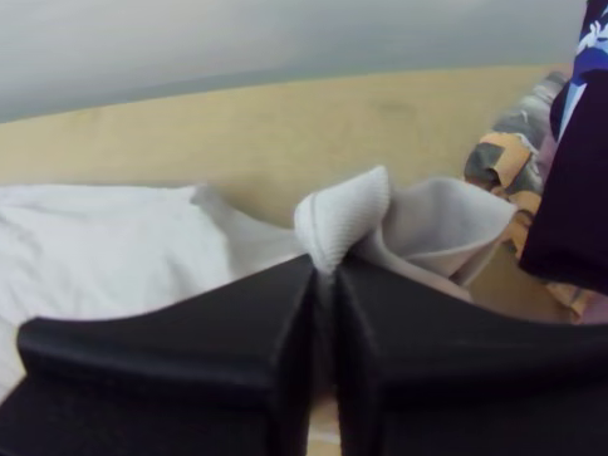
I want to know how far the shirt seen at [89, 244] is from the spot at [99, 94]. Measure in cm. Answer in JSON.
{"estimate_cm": 19.7}
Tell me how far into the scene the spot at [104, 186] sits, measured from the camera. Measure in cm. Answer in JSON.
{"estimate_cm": 35.6}
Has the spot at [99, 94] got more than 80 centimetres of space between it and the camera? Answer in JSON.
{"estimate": false}
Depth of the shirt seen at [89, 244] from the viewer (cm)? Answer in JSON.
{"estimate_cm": 33.5}
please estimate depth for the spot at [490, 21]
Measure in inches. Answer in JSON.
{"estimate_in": 14.5}
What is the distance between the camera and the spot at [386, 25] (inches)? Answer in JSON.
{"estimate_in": 14.8}
